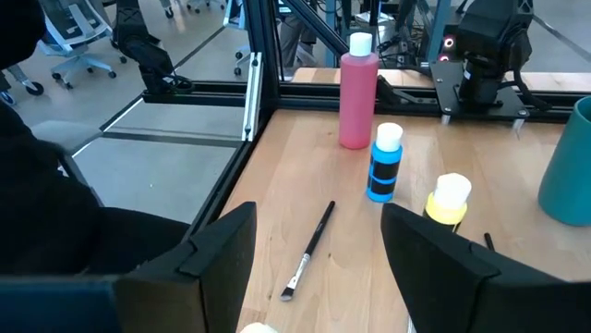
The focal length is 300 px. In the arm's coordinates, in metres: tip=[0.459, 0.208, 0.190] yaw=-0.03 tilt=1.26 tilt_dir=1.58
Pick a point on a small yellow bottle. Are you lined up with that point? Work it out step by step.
Small yellow bottle: at (446, 207)
Where the gripper would land if lowered vertically: below the image
Gap right in the image: about 0.110 m
Gap up in the image: about 0.106 m
Image right, in the arm's axes = (cos(yaw), sin(yaw)) = (cos(-0.03), sin(-0.03)) = (1.000, -0.030)
Image up, in the arm's axes = (-sin(yaw), cos(yaw)) = (0.030, 1.000)
Move = gap right * image right + gap up * image up = 0.110 * (1.000, -0.030) + 0.106 * (0.030, 1.000) = (0.113, 0.103) m
Target = tip + move = (0.459, 0.208) + (0.113, 0.103) = (0.572, 0.311) m
Length of the move = sqrt(0.113^2 + 0.103^2) = 0.153 m
Lined up (within 0.02 m)? 0.153 >= 0.02, so no
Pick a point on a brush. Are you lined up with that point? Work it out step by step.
Brush: at (286, 297)
Where the gripper would land if lowered vertically: below the image
Gap right in the image: about -0.038 m
Gap up in the image: about 0.073 m
Image right, in the arm's axes = (cos(yaw), sin(yaw)) = (cos(-0.03), sin(-0.03)) = (1.000, -0.030)
Image up, in the arm's axes = (-sin(yaw), cos(yaw)) = (0.030, 1.000)
Move = gap right * image right + gap up * image up = -0.038 * (1.000, -0.030) + 0.073 * (0.030, 1.000) = (-0.036, 0.074) m
Target = tip + move = (0.459, 0.208) + (-0.036, 0.074) = (0.423, 0.282) m
Length of the move = sqrt((-0.036)^2 + 0.074^2) = 0.082 m
Lined up (within 0.02 m)? 0.082 >= 0.02, so no
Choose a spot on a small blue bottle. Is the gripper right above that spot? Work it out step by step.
Small blue bottle: at (386, 147)
Where the gripper would land if lowered vertically: below the image
Gap right in the image: about 0.077 m
Gap up in the image: about 0.192 m
Image right, in the arm's axes = (cos(yaw), sin(yaw)) = (cos(-0.03), sin(-0.03)) = (1.000, -0.030)
Image up, in the arm's axes = (-sin(yaw), cos(yaw)) = (0.030, 1.000)
Move = gap right * image right + gap up * image up = 0.077 * (1.000, -0.030) + 0.192 * (0.030, 1.000) = (0.083, 0.190) m
Target = tip + move = (0.459, 0.208) + (0.083, 0.190) = (0.542, 0.398) m
Length of the move = sqrt(0.083^2 + 0.190^2) = 0.207 m
Lined up (within 0.02 m)? 0.207 >= 0.02, so no
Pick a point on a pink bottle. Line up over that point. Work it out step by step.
Pink bottle: at (360, 60)
Where the gripper would land if lowered vertically: below the image
Gap right in the image: about 0.067 m
Gap up in the image: about 0.303 m
Image right, in the arm's axes = (cos(yaw), sin(yaw)) = (cos(-0.03), sin(-0.03)) = (1.000, -0.030)
Image up, in the arm's axes = (-sin(yaw), cos(yaw)) = (0.030, 1.000)
Move = gap right * image right + gap up * image up = 0.067 * (1.000, -0.030) + 0.303 * (0.030, 1.000) = (0.076, 0.301) m
Target = tip + move = (0.459, 0.208) + (0.076, 0.301) = (0.535, 0.509) m
Length of the move = sqrt(0.076^2 + 0.301^2) = 0.310 m
Already lined up (within 0.02 m)? 0.310 >= 0.02, so no
